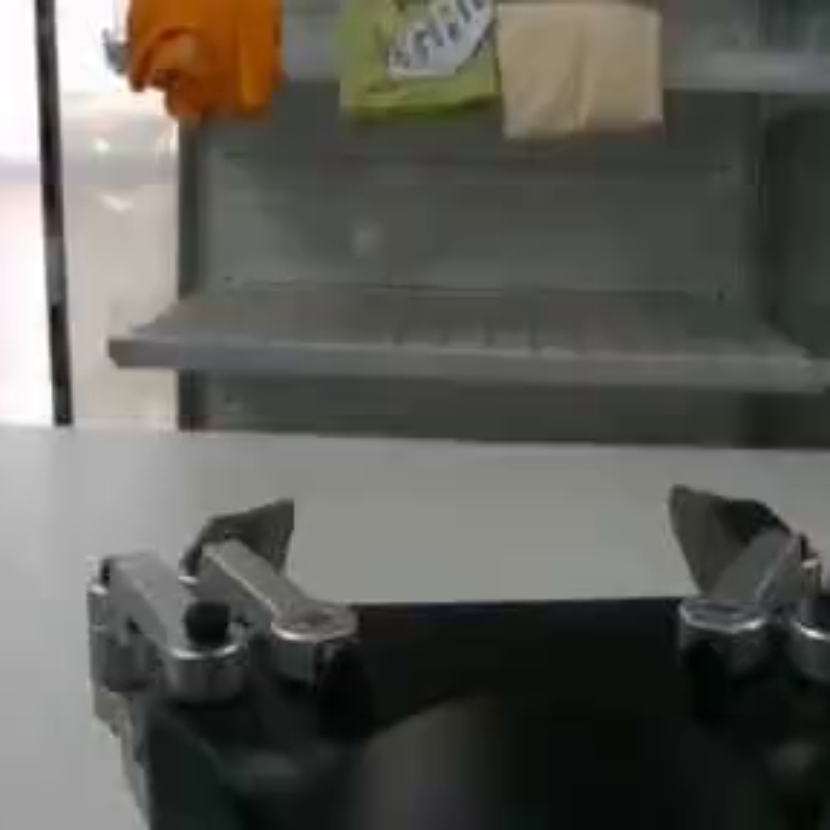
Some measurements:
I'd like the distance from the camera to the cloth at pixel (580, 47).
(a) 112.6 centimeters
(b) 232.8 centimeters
a
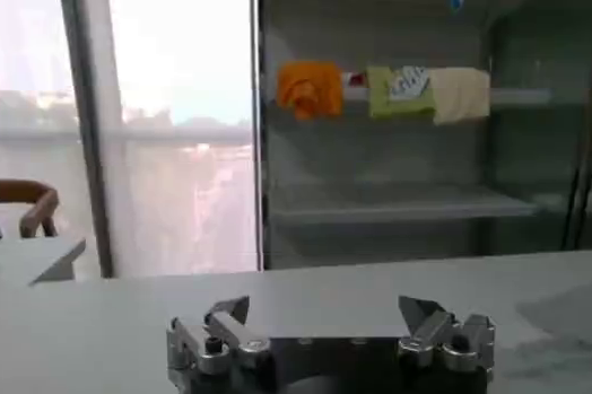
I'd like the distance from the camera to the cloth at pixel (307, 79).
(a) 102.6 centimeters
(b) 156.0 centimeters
a
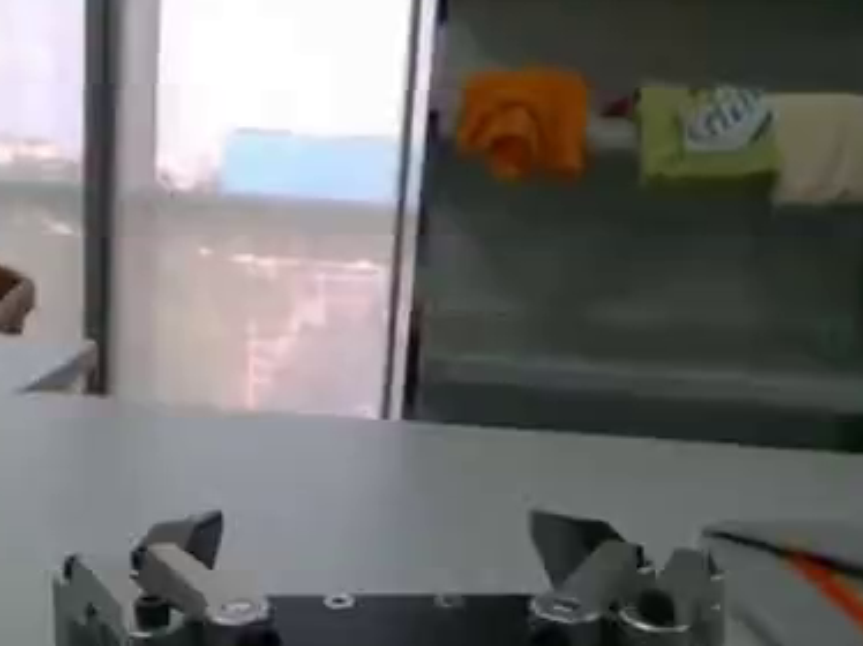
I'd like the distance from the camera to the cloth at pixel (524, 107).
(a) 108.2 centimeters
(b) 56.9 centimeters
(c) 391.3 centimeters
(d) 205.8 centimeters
a
